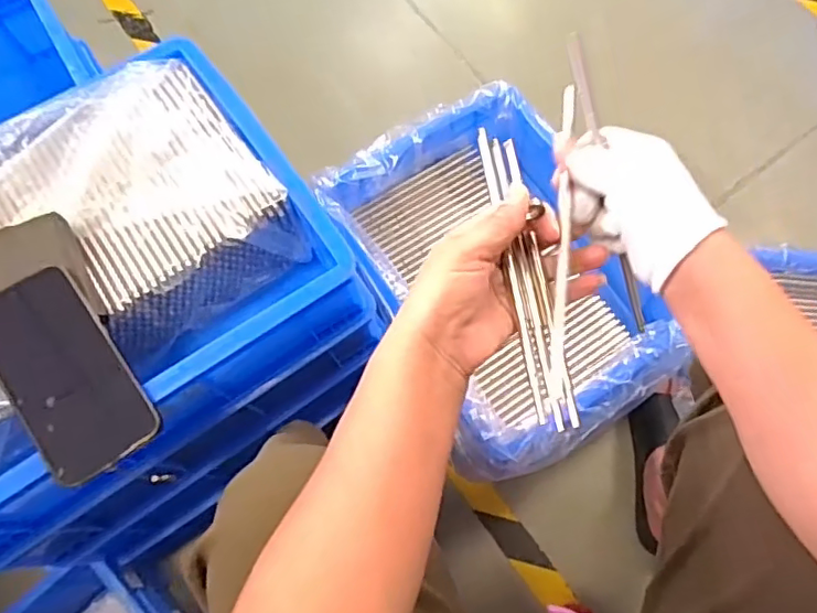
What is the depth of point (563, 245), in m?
0.401
